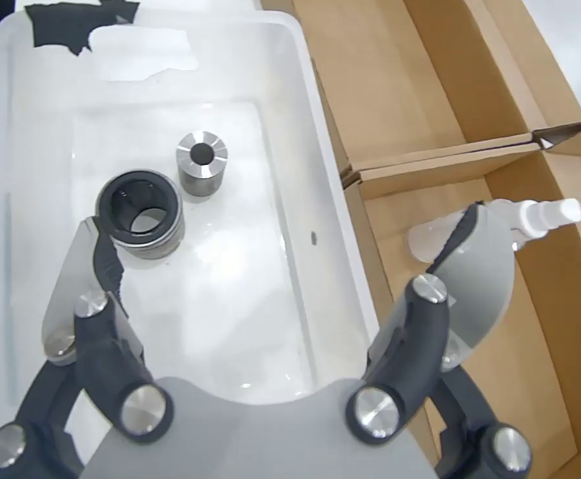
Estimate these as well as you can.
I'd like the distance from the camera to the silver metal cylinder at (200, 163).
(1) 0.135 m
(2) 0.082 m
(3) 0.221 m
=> 3
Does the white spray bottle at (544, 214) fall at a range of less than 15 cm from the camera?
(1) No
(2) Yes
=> 1
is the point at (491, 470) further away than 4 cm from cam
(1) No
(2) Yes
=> 2
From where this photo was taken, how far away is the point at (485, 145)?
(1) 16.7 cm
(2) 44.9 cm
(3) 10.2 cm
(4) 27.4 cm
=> 4
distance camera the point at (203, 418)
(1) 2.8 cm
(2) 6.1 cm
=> 2
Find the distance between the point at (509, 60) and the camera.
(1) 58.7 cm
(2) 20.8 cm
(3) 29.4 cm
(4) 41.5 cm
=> 4
